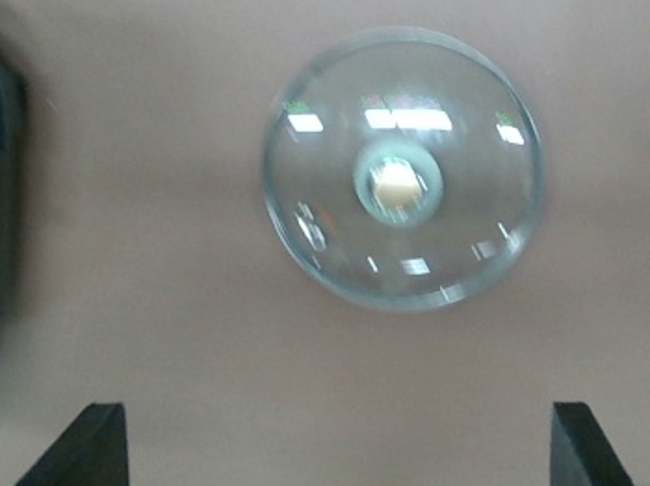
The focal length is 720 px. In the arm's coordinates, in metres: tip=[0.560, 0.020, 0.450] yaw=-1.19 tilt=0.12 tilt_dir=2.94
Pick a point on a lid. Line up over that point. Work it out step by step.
Lid: at (403, 153)
Going straight down, the gripper lands at: (409, 119)
Offset right in the image ≈ -0.004 m
Offset up in the image ≈ -0.022 m
Image right, in the arm's axes = (cos(yaw), sin(yaw)) = (cos(-1.19), sin(-1.19)) = (0.372, -0.928)
Image up, in the arm's axes = (-sin(yaw), cos(yaw)) = (0.928, 0.372)
Move = offset right × image right + offset up × image up = -0.004 × (0.372, -0.928) + (-0.022) × (0.928, 0.372) = (-0.022, -0.004) m
New position = tip + move = (0.560, 0.020) + (-0.022, -0.004) = (0.538, 0.016) m
Length of the move = √((-0.022)² + (-0.004)²) = 0.022 m
Lined up to begin with (within 0.02 m)? 0.022 ≥ 0.02, so no
